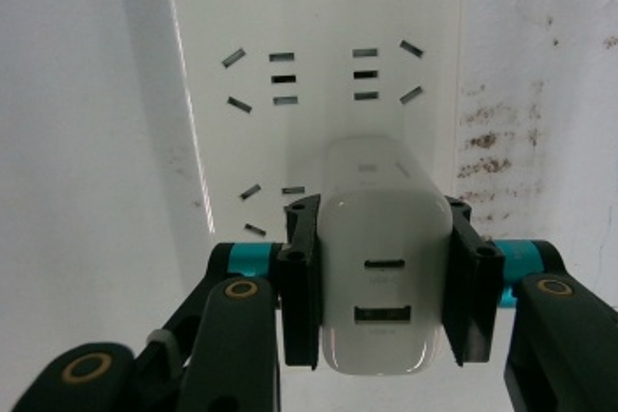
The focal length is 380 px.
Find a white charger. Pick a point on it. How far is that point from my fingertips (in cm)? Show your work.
Where the fingertips would meet: at (364, 226), depth ≈ 11.2 cm
White charger: at (384, 210), depth ≈ 7.9 cm
Ahead = object depth - fingertip depth = 7.9 - 11.2 = -3.3 cm
Right of the fingertips ≈ 0.2 cm
Down from the fingertips ≈ -0.5 cm
Distance = √(ahead² + right² + down²) = √((-3.3)² + 0.2² + (-0.5)²) = 3.3 cm
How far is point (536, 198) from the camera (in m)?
0.165
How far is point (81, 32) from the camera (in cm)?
13.5
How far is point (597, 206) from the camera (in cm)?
16.9
